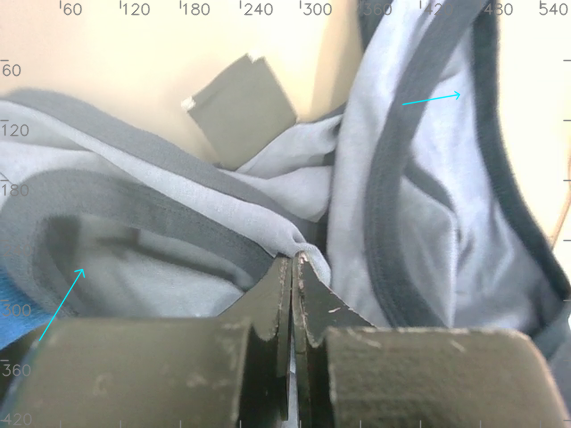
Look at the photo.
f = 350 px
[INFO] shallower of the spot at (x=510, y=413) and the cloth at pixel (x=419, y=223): The spot at (x=510, y=413).
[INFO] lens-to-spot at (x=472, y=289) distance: 220 mm.
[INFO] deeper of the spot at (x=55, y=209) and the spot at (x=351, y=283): The spot at (x=351, y=283).
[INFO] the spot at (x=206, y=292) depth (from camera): 156 mm.
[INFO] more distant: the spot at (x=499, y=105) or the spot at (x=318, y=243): The spot at (x=499, y=105).
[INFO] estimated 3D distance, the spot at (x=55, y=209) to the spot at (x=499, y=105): 239 mm.
